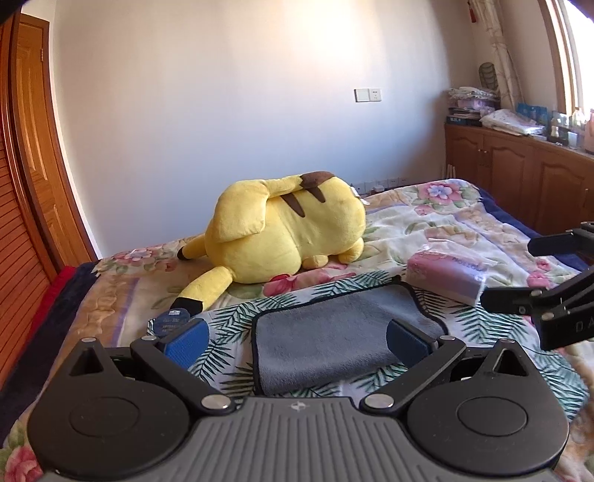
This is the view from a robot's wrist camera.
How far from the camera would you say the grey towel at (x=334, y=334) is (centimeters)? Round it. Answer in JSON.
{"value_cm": 41}
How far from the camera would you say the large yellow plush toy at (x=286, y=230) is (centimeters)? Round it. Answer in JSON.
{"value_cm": 60}
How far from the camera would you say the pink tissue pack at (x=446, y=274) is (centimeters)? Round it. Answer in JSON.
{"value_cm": 44}
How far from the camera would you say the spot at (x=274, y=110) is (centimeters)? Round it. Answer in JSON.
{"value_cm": 136}
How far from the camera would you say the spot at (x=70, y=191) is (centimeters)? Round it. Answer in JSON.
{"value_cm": 120}
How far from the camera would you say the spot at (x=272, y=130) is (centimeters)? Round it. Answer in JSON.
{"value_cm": 141}
